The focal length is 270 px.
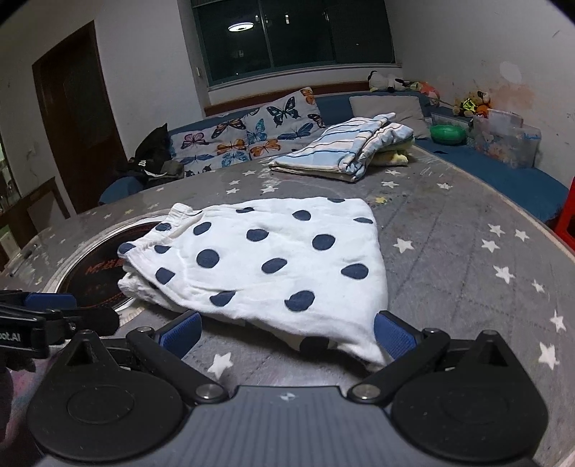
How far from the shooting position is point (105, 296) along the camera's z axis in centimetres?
28.0

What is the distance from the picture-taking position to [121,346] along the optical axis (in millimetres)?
79

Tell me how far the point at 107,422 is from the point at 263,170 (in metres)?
0.535

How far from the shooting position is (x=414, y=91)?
1.808 metres

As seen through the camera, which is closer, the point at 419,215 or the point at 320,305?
the point at 320,305

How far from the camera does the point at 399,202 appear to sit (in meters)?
0.329

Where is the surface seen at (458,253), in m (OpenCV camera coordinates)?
(0.173, 0.005, 0.229)

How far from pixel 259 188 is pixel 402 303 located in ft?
1.064

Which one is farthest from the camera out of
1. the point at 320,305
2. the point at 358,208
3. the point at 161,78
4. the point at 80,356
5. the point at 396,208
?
the point at 161,78

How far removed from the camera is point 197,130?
1.787 m

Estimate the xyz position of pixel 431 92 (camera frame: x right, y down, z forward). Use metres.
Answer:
(1.259, -1.363, 1.789)

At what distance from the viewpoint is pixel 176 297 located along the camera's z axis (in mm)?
196

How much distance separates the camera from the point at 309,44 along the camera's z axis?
2198 millimetres

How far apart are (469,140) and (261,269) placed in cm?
190.7

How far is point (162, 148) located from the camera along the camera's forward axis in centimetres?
178.1

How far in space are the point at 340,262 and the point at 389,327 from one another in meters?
0.095

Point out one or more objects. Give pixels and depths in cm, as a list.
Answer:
- folded blue-striped cloth [344, 151]: 41.2 cm

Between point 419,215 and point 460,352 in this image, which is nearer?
point 460,352
